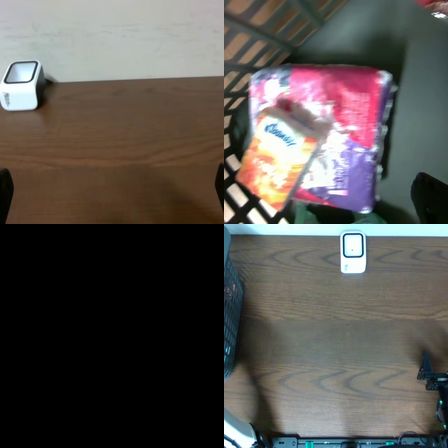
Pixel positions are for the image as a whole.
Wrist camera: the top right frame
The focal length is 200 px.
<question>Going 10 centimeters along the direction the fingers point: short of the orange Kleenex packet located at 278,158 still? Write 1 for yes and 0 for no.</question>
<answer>0</answer>
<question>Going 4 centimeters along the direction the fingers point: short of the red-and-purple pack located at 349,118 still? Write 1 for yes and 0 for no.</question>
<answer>1</answer>
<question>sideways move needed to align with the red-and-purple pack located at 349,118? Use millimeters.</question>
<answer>30 millimeters to the right</answer>
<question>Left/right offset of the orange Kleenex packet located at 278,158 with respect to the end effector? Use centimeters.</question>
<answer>2.7 centimeters to the left</answer>
